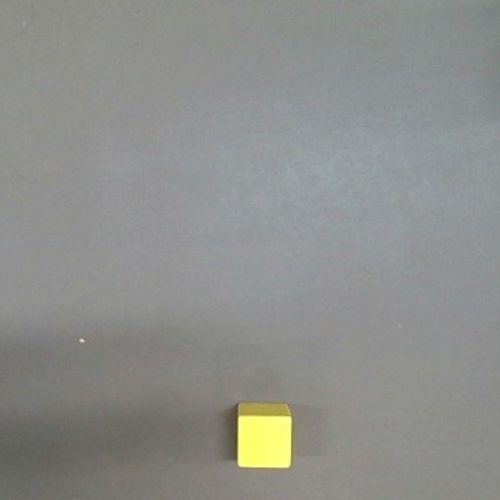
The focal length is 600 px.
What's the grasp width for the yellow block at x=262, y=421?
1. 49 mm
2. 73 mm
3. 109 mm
1
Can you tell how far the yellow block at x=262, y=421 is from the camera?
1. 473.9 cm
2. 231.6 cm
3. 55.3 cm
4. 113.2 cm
3
